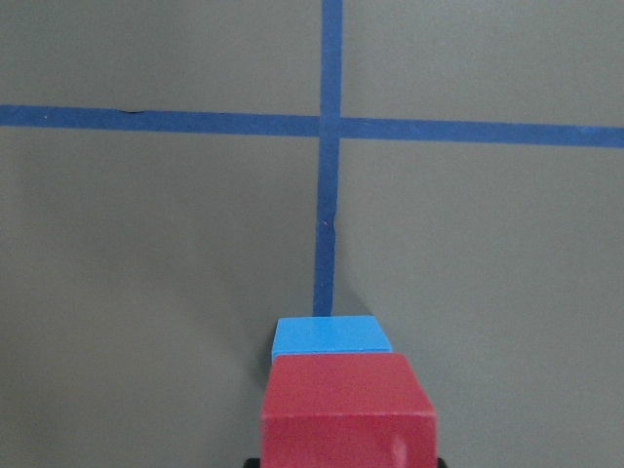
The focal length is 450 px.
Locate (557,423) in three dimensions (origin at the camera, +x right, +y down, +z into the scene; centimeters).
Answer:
(13.0, 10.0, 23.9)

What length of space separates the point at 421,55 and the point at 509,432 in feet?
0.655

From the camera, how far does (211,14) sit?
215 mm

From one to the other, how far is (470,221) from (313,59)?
0.111m

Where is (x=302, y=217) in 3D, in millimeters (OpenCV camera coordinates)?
(-5, -9, 226)

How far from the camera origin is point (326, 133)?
0.728 ft

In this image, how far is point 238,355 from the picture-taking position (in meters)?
0.232

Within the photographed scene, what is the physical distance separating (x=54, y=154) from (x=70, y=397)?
124 millimetres

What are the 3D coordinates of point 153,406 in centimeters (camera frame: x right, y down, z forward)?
(-8.2, 8.8, 23.4)

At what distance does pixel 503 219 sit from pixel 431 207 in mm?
37

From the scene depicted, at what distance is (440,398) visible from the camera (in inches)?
9.32

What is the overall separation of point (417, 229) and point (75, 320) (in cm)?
17.9

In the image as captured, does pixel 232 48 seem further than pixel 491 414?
No

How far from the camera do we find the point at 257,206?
0.225 meters

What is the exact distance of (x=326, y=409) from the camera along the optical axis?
0.476ft

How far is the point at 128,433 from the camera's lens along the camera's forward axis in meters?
0.235

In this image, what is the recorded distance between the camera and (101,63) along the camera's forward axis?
21.6cm

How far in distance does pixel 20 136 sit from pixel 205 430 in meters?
0.173

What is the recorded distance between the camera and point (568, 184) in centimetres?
22.7
